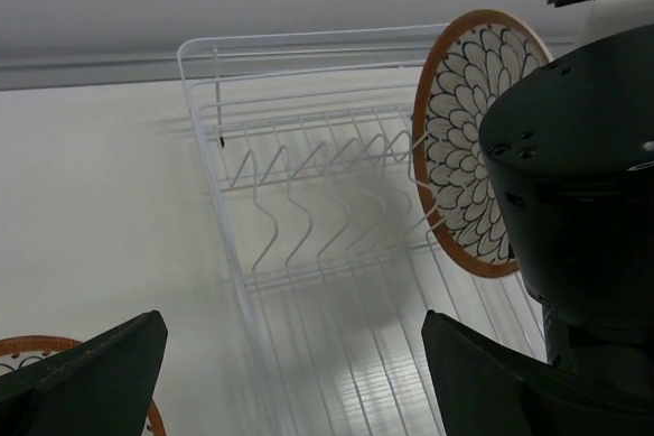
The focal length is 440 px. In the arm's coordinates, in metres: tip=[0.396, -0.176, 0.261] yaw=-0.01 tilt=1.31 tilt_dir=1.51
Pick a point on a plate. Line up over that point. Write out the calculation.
Plate: at (487, 49)
Going straight down, the gripper lands at: (245, 411)
Gap right in the picture ≈ 0.146 m
Gap up in the picture ≈ 0.226 m
Picture right, in the arm's axes = (cos(yaw), sin(yaw)) = (cos(-0.01), sin(-0.01)) = (1.000, -0.010)
Picture up, in the arm's axes = (-sin(yaw), cos(yaw)) = (0.010, 1.000)
Move = gap right × picture right + gap up × picture up = 0.146 × (1.000, -0.010) + 0.226 × (0.010, 1.000) = (0.148, 0.225) m
Goal = tip + move = (0.396, -0.176) + (0.148, 0.225) = (0.544, 0.049) m
Length of the move = √(0.148² + 0.225²) = 0.269 m
Lined up already (within 0.02 m)? 0.269 ≥ 0.02, so no
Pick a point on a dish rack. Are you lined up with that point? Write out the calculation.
Dish rack: at (340, 267)
Going straight down, the gripper lands at: (245, 411)
Gap right in the picture ≈ 0.086 m
Gap up in the picture ≈ 0.140 m
Picture right, in the arm's axes = (cos(yaw), sin(yaw)) = (cos(-0.01), sin(-0.01)) = (1.000, -0.010)
Picture up, in the arm's axes = (-sin(yaw), cos(yaw)) = (0.010, 1.000)
Move = gap right × picture right + gap up × picture up = 0.086 × (1.000, -0.010) + 0.140 × (0.010, 1.000) = (0.087, 0.139) m
Goal = tip + move = (0.396, -0.176) + (0.087, 0.139) = (0.483, -0.037) m
Length of the move = √(0.087² + 0.139²) = 0.164 m
Lined up (within 0.02 m)? 0.164 ≥ 0.02, so no
